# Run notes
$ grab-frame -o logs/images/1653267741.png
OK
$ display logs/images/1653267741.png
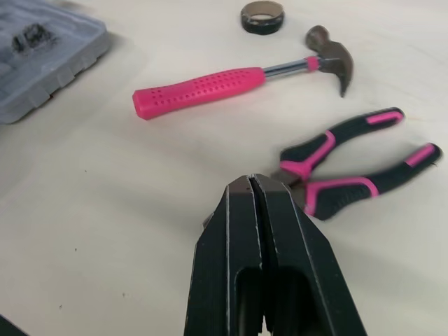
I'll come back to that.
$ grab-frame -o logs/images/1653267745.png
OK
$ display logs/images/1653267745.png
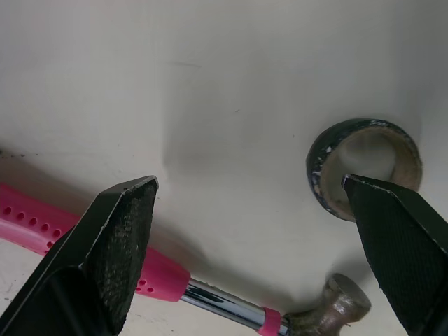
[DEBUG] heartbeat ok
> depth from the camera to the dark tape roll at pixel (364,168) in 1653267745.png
10.6 cm
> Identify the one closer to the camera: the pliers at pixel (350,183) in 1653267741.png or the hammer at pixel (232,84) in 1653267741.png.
the pliers
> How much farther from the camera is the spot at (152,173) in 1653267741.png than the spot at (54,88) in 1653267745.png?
8.1 cm
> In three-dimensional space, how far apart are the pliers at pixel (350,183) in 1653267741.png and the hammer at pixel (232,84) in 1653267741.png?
10.5 cm
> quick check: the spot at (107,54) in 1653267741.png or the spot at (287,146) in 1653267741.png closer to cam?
the spot at (287,146) in 1653267741.png
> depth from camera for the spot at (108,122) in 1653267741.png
19.6 cm
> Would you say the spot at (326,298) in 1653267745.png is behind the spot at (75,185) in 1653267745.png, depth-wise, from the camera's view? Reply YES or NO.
YES
